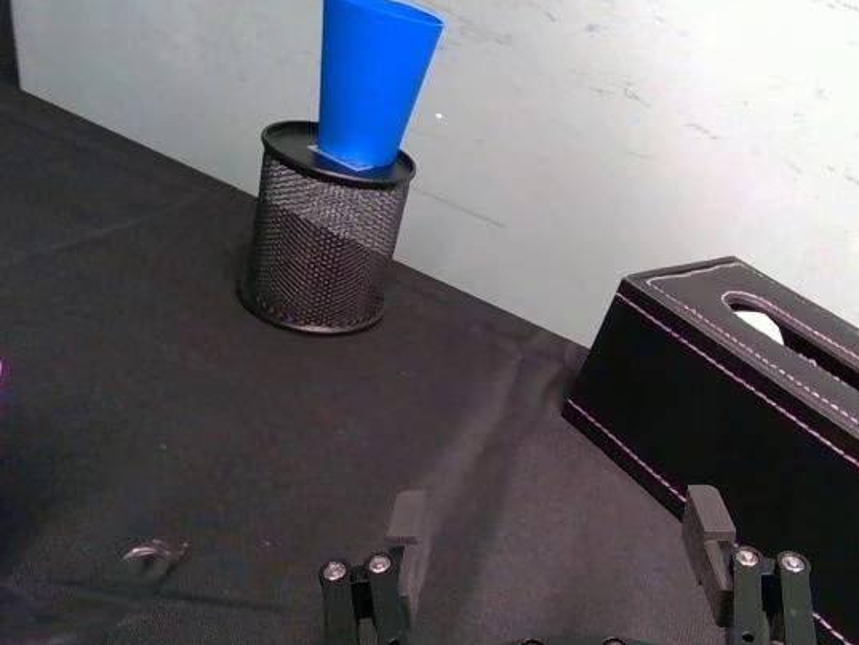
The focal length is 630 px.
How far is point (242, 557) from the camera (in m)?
0.23
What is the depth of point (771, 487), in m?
0.28
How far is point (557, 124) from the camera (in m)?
0.65
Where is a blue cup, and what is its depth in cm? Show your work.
Location: (378, 40)
Endpoints: (322, 67), (415, 98)
Size in pixels = √((415 − 322)² + (98 − 67)²) = 98 px
True size ≈ 4.9 cm
Depth = focal length × true size / size in pixels = 630 × 4.9 / 98 = 31.5 cm
